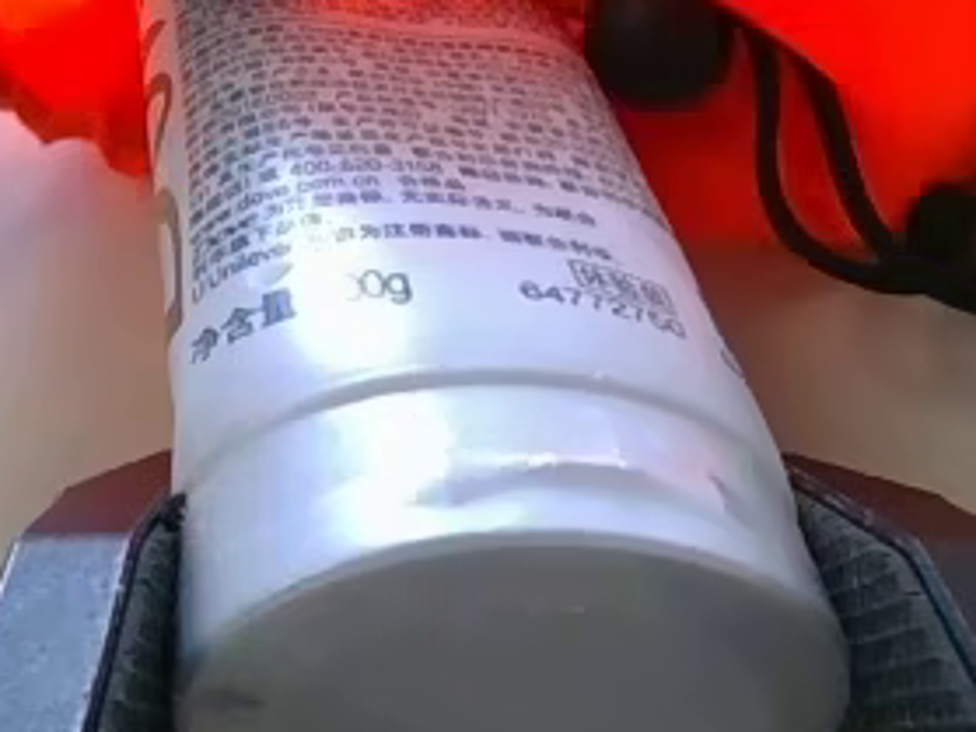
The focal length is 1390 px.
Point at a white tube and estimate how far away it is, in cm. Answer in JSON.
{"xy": [505, 604], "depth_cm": 7.4}
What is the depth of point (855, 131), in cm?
14.5
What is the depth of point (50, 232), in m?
0.178
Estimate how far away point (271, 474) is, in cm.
8.0
